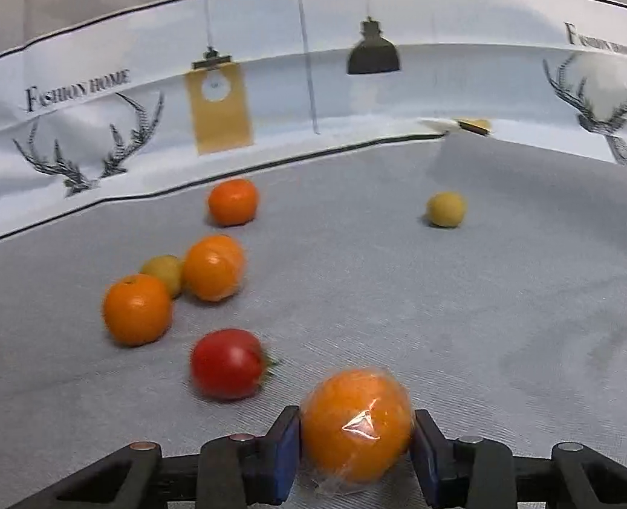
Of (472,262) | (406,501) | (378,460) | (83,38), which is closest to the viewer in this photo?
(378,460)

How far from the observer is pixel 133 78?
1.438ft

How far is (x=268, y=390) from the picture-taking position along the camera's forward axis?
18.9 cm

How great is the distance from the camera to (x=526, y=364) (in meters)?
0.19

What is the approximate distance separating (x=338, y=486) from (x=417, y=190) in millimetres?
268

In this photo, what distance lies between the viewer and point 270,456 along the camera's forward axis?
9.5 cm

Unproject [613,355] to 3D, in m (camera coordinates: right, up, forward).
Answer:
(0.147, -0.046, 0.184)

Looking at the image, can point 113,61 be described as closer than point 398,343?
No

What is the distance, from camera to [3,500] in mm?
136

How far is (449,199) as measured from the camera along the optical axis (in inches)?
12.01

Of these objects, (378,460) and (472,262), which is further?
(472,262)

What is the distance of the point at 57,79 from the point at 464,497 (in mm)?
528

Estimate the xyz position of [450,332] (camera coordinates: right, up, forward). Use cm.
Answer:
(6.6, -3.7, 21.2)

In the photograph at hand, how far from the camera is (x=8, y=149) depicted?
43.6cm

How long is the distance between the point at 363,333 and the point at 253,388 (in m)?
0.06

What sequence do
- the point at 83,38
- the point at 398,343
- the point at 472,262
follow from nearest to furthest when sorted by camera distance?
1. the point at 398,343
2. the point at 472,262
3. the point at 83,38

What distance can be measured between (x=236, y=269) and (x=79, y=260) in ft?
0.48

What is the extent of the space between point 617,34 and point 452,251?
1.490ft

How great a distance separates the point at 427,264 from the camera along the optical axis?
26.7 cm

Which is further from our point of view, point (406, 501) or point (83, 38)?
point (83, 38)

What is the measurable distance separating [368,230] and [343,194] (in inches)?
2.04

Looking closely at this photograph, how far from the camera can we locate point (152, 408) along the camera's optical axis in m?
0.18

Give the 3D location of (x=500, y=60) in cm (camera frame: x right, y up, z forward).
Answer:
(20.5, 22.8, 45.2)
